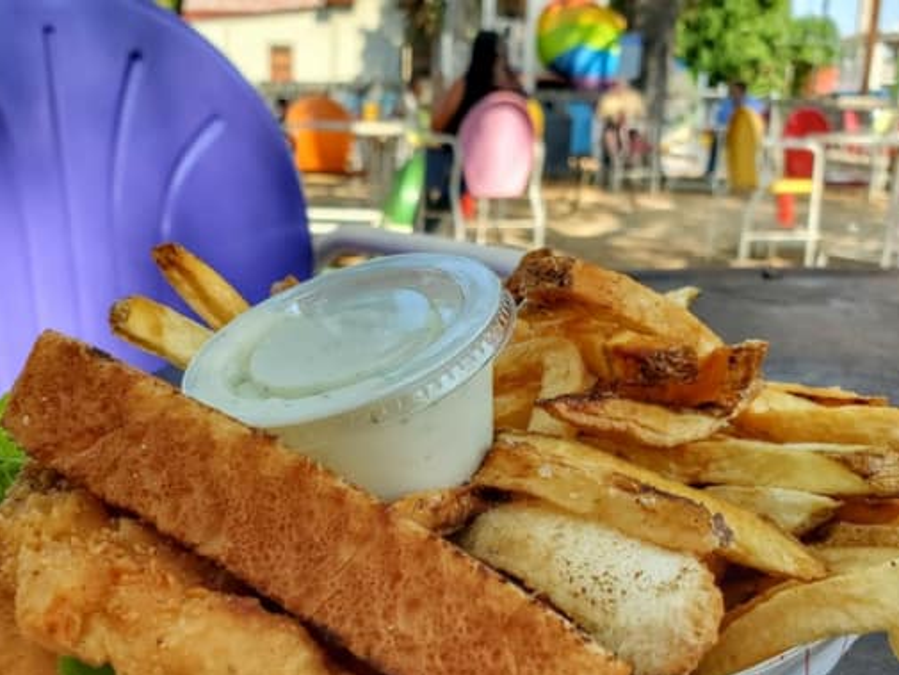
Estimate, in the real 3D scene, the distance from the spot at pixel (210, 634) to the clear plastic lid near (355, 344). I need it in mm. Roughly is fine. 79
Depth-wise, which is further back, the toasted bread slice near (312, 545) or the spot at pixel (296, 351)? spot at pixel (296, 351)
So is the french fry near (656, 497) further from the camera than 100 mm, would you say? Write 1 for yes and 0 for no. 1
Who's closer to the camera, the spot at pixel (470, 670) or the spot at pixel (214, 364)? spot at pixel (470, 670)
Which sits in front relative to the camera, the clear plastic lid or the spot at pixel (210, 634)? spot at pixel (210, 634)
